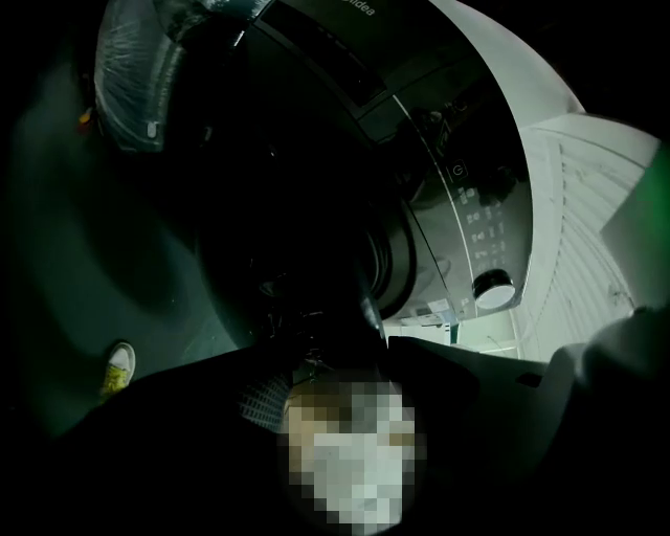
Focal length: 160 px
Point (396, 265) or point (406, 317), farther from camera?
Point (406, 317).
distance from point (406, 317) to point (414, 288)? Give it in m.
About 0.104 m.
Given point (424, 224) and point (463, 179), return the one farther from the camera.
Point (424, 224).
